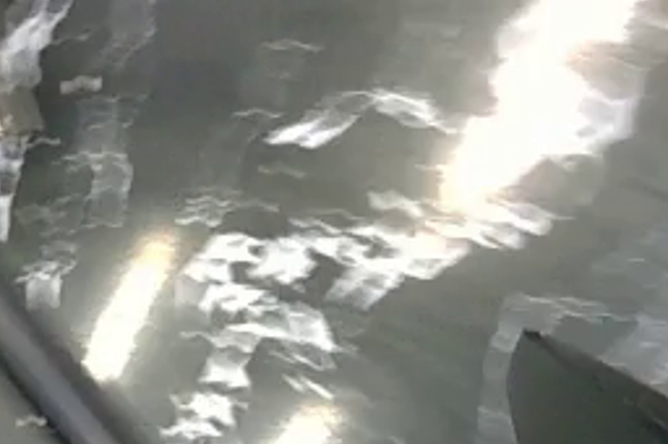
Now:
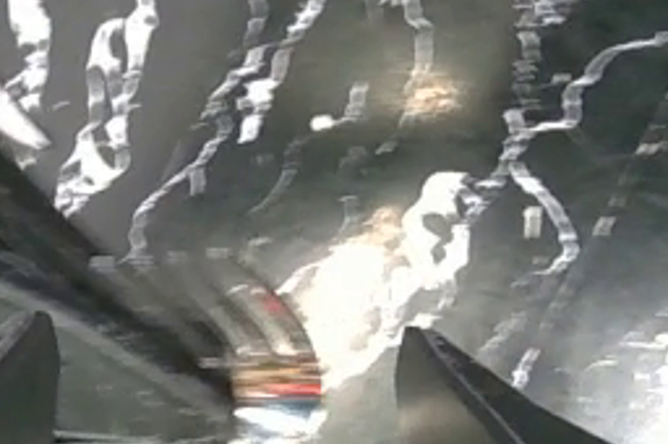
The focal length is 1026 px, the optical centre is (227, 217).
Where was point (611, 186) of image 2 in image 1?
out of view
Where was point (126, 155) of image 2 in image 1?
out of view
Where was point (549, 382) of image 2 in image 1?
out of view
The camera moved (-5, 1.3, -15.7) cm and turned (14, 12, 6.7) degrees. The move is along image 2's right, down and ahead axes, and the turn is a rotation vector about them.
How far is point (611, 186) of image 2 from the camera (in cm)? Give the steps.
Same point in image 1: out of view, so can't triangulate
Depth by eye ≈ 35.7 cm
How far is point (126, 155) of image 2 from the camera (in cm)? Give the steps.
Same point in image 1: out of view, so can't triangulate
Depth by eye ≈ 45.5 cm
